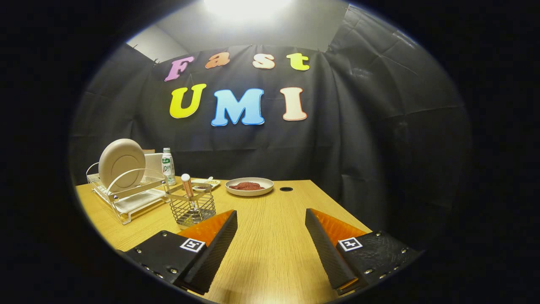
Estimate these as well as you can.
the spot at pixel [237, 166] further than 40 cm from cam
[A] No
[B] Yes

B

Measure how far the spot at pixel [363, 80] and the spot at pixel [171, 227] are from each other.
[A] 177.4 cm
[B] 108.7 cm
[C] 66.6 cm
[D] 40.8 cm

B

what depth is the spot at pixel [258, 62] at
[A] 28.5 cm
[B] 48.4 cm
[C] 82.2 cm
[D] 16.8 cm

C

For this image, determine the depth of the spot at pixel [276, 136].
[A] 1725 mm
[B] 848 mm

B

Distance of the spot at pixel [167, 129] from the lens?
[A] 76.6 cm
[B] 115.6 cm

A

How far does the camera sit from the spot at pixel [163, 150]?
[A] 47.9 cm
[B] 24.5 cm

A

